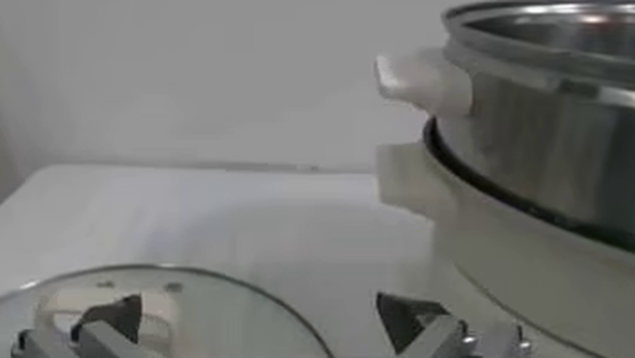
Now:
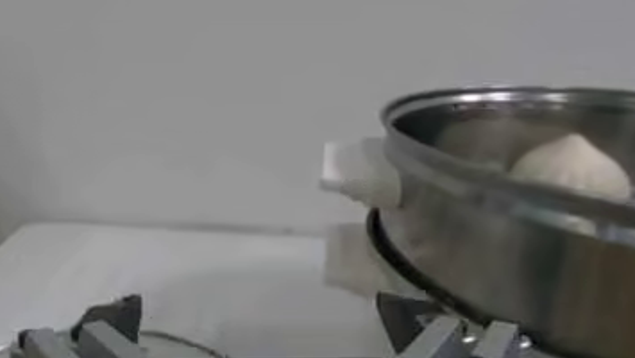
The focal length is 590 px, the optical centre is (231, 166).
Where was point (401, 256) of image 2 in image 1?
[469, 169]
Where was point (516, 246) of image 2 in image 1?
[607, 139]
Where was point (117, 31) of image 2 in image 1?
out of view
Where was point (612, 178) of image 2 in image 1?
out of view
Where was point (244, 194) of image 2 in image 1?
[268, 129]
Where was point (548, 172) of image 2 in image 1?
hidden
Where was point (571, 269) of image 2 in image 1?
out of view
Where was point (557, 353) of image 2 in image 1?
out of view
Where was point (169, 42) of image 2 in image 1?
out of view
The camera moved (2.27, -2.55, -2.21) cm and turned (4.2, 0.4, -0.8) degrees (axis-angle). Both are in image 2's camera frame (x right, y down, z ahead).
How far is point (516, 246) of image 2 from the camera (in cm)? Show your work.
In image 1: (607, 139)
Lens distortion: small
Without the rotation = (607, 139) rotated by (-4.2, -0.4, 0.8) degrees = (601, 187)
Disparity in x = 601 - 516 = 85 px
Pixels from centre = 601 - 231 = 370 px
Depth = (focal length * move right - pixels from centre * move ahead) / disparity = (590 * 2.27 - 370 * (-2.21)) / 85 = (1339.3 - (-817.7)) / 85 = 2157 / 85 = 25.4 cm
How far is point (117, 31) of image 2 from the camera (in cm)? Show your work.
In image 1: out of view, so can't triangulate
Estimated depth ≈ 68.6 cm
